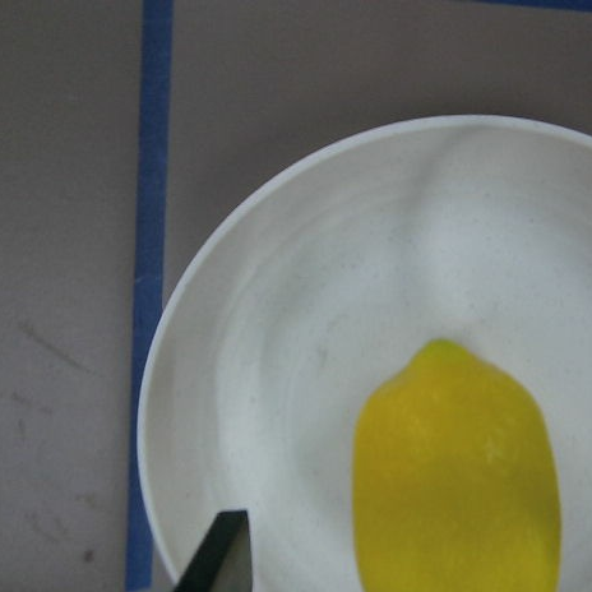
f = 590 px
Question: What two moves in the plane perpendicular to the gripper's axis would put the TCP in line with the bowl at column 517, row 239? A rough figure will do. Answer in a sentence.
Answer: To center the bowl at column 517, row 239 on the tool axis, the gripper moves 3 centimetres to the right and 8 centimetres up.

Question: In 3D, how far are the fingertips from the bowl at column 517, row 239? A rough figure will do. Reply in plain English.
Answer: Straight-line range from the fingertips to the bowl at column 517, row 239: 9 centimetres.

